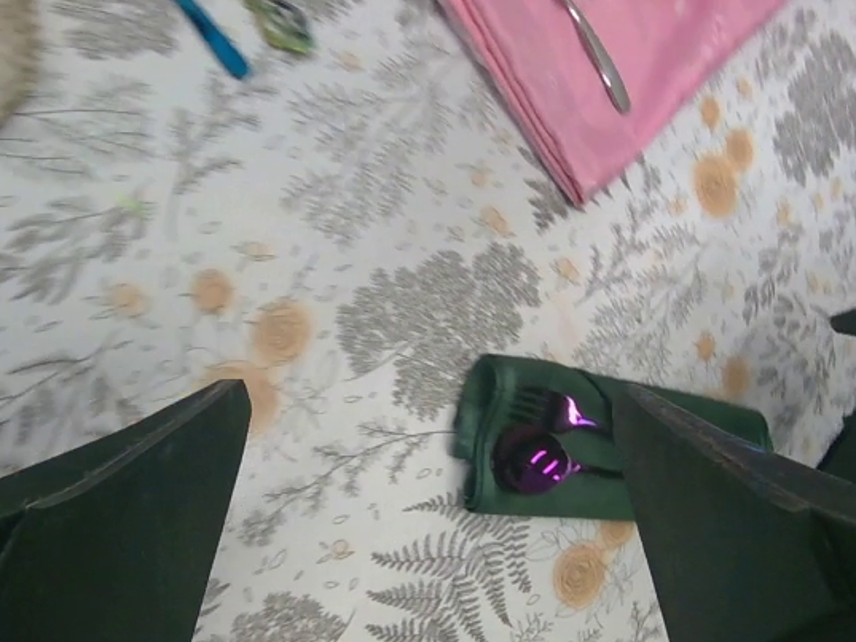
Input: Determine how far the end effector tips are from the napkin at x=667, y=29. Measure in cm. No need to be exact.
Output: 40
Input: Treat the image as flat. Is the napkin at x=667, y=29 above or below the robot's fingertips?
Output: above
